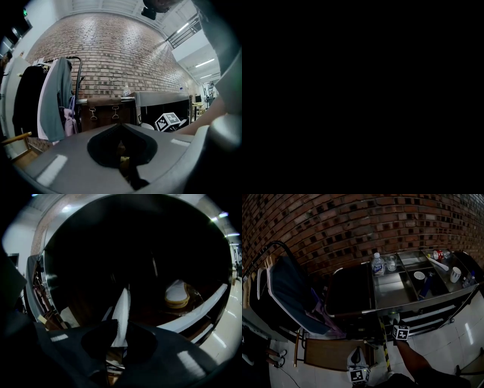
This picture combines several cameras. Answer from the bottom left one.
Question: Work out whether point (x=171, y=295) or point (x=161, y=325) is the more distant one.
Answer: point (x=171, y=295)

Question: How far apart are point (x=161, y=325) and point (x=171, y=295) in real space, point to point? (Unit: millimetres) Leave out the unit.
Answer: 109

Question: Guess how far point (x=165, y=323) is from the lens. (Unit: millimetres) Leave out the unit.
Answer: 107

